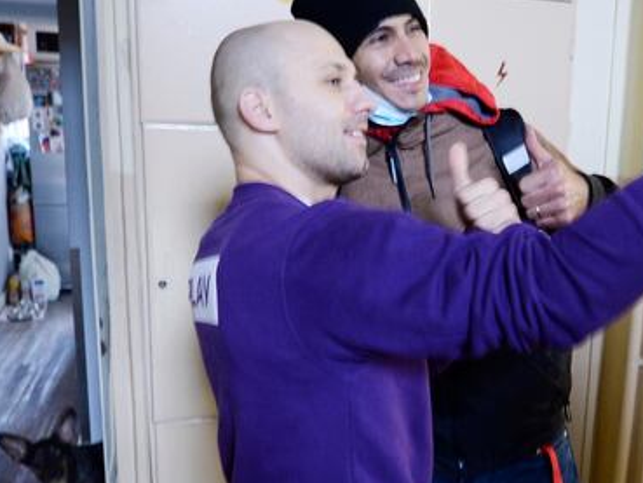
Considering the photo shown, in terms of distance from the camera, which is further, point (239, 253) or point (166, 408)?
point (166, 408)

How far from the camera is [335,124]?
84 cm

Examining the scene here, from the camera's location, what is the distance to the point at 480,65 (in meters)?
1.69

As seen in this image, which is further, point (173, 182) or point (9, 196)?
point (9, 196)

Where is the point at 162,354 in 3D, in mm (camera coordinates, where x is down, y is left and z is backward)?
(294, 430, -1505)

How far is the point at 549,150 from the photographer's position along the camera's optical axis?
122 cm

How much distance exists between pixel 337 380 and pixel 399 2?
0.80 metres

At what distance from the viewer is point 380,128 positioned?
116 cm

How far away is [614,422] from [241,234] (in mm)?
1702

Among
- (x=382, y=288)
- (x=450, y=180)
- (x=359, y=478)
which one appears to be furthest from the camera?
(x=450, y=180)

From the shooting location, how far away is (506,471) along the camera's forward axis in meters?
1.34

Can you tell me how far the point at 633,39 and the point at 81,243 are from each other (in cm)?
194

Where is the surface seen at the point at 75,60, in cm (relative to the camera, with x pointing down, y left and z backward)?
(-68, 93, -198)

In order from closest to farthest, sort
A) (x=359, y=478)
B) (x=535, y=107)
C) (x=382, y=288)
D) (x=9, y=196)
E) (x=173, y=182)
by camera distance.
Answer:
(x=382, y=288), (x=359, y=478), (x=173, y=182), (x=535, y=107), (x=9, y=196)

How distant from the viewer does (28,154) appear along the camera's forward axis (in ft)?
16.5

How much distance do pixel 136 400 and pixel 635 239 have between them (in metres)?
1.32

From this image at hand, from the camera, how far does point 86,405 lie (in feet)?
8.13

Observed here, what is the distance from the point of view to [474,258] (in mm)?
653

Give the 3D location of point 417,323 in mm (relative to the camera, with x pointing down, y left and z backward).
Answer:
(88, -103, -657)

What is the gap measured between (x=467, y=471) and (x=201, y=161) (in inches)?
36.9

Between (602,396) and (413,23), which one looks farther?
(602,396)

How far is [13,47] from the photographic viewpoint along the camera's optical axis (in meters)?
4.19

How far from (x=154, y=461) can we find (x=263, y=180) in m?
1.05
